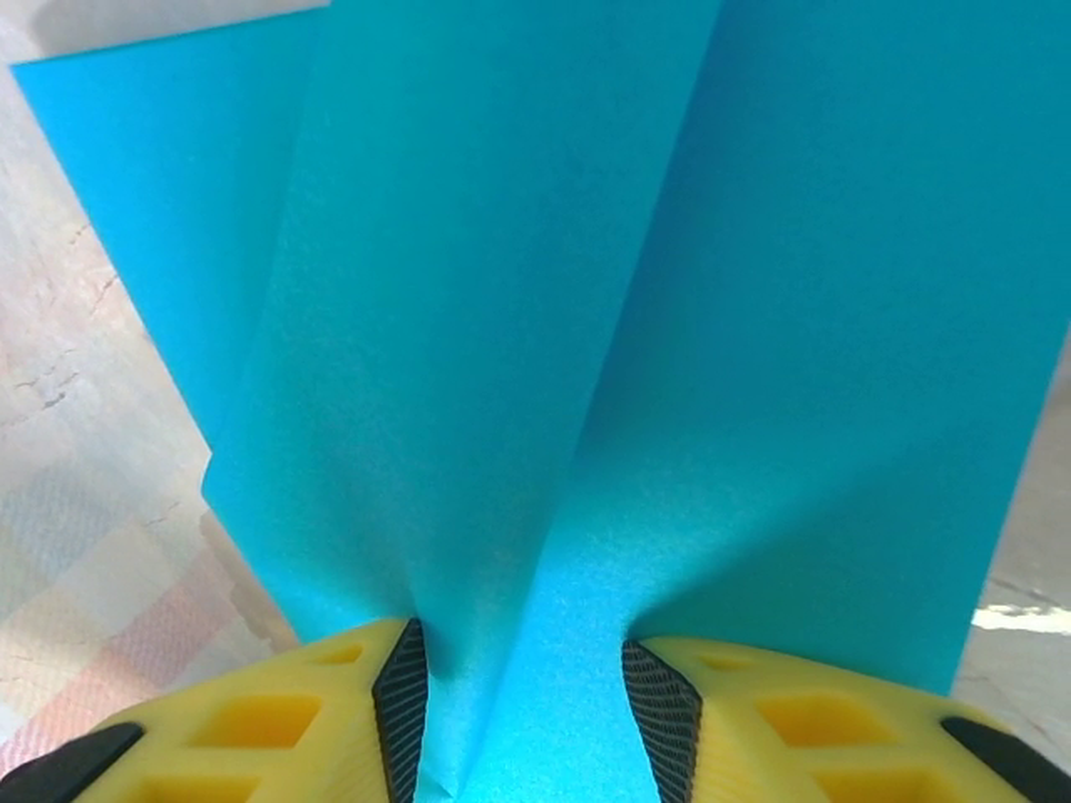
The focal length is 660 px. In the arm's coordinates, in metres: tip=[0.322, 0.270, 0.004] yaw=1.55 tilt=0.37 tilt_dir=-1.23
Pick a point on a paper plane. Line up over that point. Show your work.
Paper plane: at (586, 301)
Going straight down, the gripper lands at: (538, 651)
Gap right in the image: about 0.006 m
Gap up in the image: about 0.054 m
Image right, in the arm's axes = (cos(yaw), sin(yaw)) = (cos(1.55), sin(1.55)) = (0.021, 1.000)
Image up, in the arm's axes = (-sin(yaw), cos(yaw)) = (-1.000, 0.021)
Move = gap right * image right + gap up * image up = 0.006 * (0.021, 1.000) + 0.054 * (-1.000, 0.021) = (-0.054, 0.007) m
New position = tip + move = (0.322, 0.270) + (-0.054, 0.007) = (0.268, 0.277) m
Length of the move = sqrt((-0.054)^2 + 0.007^2) = 0.054 m
Lined up to begin with (within 0.02 m)? 0.054 >= 0.02, so no
